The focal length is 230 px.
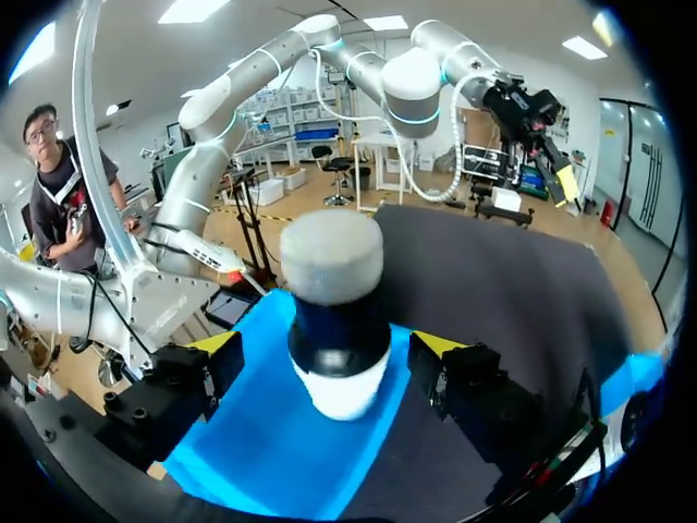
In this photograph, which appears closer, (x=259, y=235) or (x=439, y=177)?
(x=259, y=235)

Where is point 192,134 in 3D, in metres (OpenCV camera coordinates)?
(-0.323, -0.271, 0.394)

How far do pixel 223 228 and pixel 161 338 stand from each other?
2247 mm

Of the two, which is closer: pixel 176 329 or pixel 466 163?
pixel 176 329

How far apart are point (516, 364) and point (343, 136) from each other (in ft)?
13.798

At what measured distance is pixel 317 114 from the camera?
12.355 ft

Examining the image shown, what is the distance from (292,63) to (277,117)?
456.2cm

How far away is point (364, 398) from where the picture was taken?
0.479ft

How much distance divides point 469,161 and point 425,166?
87.5 cm

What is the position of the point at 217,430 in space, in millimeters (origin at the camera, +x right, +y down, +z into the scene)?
(-128, 192, 170)

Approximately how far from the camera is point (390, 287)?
347mm

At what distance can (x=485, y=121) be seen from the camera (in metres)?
2.610

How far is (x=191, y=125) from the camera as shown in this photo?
366 millimetres

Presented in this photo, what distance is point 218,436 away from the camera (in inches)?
6.50

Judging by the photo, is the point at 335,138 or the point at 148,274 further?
the point at 335,138

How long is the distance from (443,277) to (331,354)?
29.9 cm

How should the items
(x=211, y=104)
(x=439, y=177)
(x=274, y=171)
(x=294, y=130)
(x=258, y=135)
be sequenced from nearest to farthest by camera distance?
(x=211, y=104) < (x=258, y=135) < (x=439, y=177) < (x=274, y=171) < (x=294, y=130)

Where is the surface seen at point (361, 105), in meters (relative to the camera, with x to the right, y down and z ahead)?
(0.471, -2.756, 3.584)

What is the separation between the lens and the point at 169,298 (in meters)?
0.354

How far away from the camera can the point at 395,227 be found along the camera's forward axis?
0.490 metres

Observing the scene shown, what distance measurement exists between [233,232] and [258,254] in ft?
2.002

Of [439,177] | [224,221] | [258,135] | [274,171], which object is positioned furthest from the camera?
[274,171]

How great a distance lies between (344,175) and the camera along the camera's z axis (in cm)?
295.8
